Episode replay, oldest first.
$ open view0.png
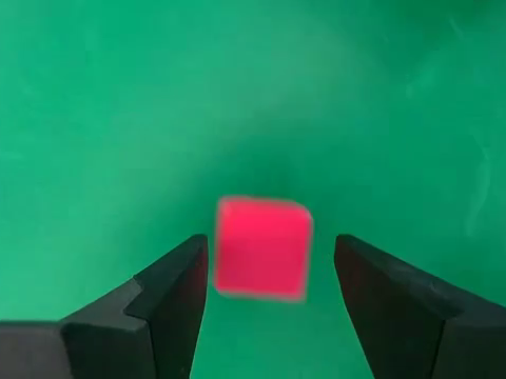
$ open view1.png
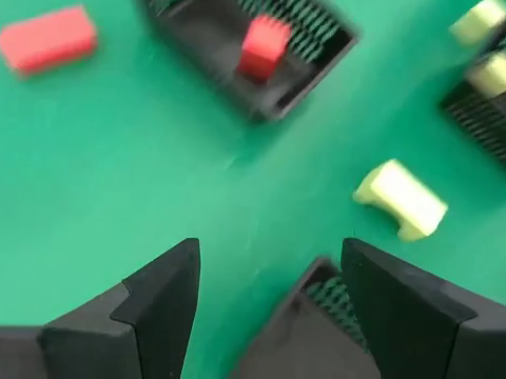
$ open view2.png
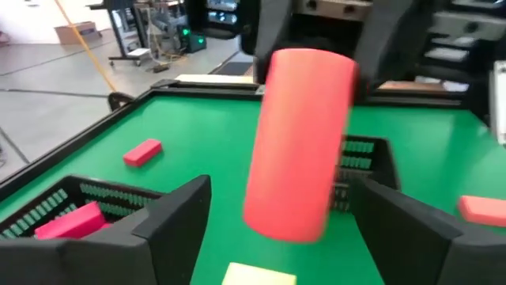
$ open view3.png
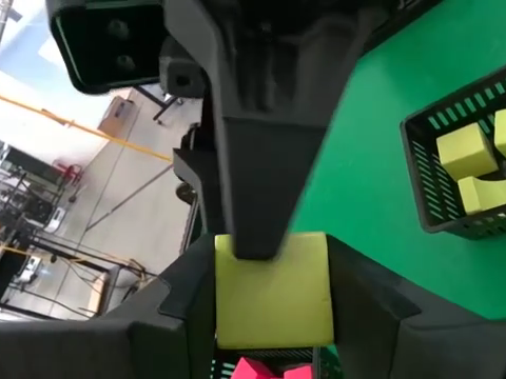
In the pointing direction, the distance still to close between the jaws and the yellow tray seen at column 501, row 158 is 15.8 cm.
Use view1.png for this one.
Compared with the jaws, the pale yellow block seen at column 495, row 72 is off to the right.
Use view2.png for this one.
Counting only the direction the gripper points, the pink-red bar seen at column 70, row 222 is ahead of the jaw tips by 14.5 cm.
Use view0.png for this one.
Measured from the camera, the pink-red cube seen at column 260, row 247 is 13.8 cm away.
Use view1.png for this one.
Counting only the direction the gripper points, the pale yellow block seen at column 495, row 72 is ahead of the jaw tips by 26.2 cm.
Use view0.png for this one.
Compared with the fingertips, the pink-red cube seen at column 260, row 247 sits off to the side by 0.2 cm left.
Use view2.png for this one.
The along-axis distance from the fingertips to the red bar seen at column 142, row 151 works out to 31.1 cm.
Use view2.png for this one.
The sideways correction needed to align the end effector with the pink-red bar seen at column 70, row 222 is 22.2 cm left.
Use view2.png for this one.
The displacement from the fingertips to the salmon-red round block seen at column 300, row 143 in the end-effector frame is 0.6 cm right, 2.6 cm up and 1.3 cm back.
